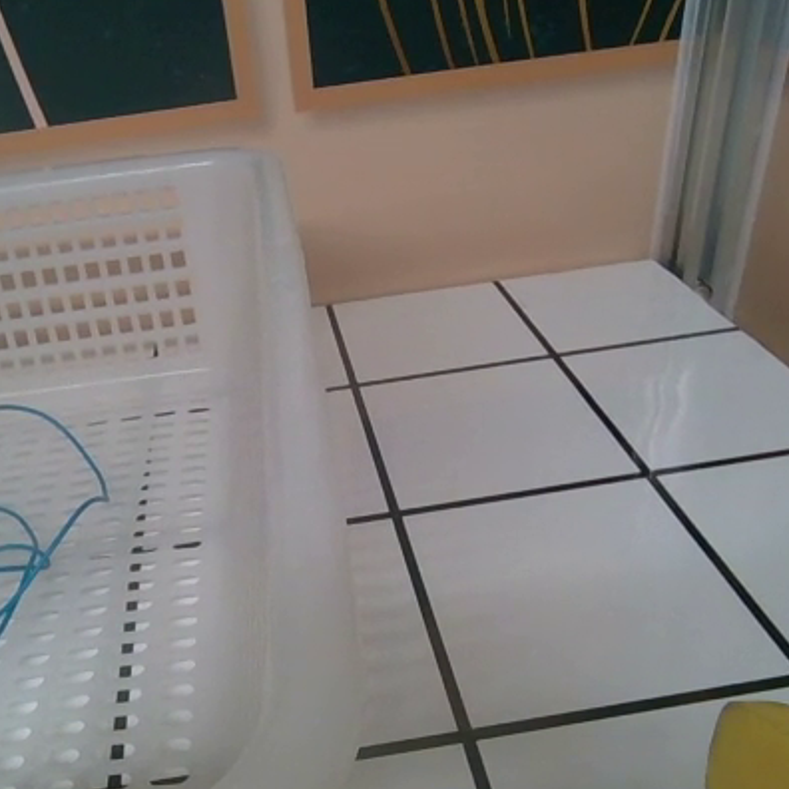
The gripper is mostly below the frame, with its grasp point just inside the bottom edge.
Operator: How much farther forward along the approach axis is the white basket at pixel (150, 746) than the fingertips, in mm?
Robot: 96 mm
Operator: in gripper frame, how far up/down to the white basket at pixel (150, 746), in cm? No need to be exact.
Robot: down by 10 cm
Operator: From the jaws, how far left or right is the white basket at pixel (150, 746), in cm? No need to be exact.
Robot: left by 5 cm
